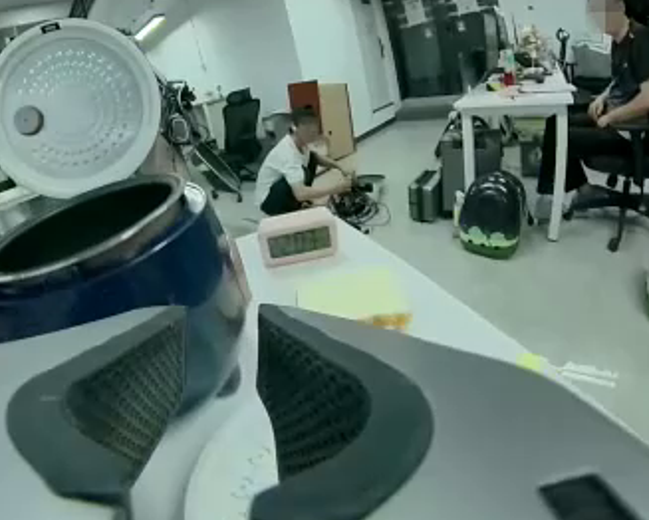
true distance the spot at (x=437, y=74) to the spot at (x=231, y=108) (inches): 128.4
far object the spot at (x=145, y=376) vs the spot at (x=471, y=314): spot at (x=471, y=314)
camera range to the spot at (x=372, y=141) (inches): 150.0
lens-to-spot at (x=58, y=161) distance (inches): 11.5
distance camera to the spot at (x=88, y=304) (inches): 6.5
